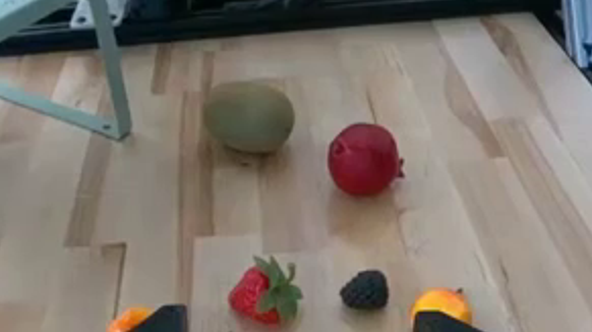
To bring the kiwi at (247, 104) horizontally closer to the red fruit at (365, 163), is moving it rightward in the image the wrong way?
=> no
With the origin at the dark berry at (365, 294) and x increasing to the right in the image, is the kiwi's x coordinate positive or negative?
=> negative
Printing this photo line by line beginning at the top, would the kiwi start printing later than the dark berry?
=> no
